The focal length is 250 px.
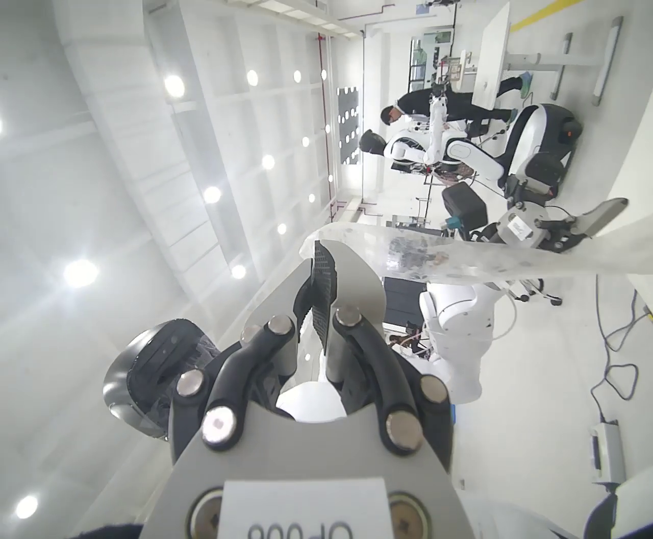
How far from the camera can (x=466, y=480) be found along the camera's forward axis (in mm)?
2112

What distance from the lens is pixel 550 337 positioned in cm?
149.8

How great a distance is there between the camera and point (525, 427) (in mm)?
1513

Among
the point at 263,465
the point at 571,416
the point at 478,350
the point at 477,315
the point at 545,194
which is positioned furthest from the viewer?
the point at 571,416

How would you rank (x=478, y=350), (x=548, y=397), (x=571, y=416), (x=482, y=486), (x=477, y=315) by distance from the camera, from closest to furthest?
(x=477, y=315) → (x=478, y=350) → (x=571, y=416) → (x=548, y=397) → (x=482, y=486)

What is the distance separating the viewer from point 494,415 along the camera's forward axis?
1966 mm

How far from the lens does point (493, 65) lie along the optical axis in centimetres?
141.0

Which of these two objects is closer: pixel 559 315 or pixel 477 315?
pixel 477 315

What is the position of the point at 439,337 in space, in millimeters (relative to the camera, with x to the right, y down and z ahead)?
(210, 133, 417)

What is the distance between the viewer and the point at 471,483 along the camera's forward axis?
1995 mm

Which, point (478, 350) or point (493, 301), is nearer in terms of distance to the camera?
point (493, 301)

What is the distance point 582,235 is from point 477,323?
0.615 feet

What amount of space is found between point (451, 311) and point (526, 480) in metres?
1.942

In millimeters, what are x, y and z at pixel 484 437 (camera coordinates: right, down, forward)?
(1463, 1551, 2009)

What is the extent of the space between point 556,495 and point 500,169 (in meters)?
2.052

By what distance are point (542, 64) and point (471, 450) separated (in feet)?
10.321

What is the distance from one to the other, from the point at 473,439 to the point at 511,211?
2.857 m

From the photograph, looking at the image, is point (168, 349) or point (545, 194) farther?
point (168, 349)

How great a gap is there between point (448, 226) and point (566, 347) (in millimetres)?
1759

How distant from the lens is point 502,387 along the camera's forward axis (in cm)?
194.1

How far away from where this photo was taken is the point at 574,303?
4.376ft

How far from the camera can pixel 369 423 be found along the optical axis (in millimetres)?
61

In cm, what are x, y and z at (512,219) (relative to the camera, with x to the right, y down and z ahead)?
(26.3, -5.5, 31.7)
